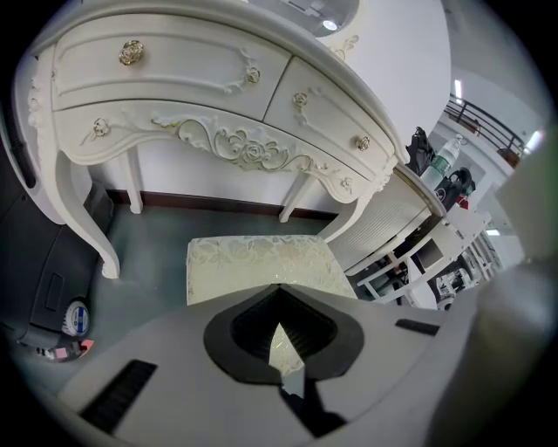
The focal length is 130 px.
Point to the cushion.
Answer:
(254,262)

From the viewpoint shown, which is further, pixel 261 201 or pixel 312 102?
pixel 261 201

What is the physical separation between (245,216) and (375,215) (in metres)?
0.808

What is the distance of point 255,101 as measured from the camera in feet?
0.517

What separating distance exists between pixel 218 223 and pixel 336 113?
2.590 ft

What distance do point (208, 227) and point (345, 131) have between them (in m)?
0.790

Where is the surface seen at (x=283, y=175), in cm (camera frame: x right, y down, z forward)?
(3.7, -29.4, 79.9)

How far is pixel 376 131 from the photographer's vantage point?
222 mm

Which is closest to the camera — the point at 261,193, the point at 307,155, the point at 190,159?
the point at 307,155

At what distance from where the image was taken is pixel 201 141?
0.557 ft

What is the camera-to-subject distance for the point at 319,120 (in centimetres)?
20.0

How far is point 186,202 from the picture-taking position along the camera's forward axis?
70.1 centimetres

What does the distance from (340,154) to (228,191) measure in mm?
672

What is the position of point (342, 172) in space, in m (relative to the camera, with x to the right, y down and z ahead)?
(0.160, -0.125, 0.297)

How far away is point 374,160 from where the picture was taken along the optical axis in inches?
11.20

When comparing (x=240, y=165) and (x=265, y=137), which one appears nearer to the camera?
(x=265, y=137)

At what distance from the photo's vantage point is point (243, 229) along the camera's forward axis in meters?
0.844

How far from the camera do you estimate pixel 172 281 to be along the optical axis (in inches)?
19.64
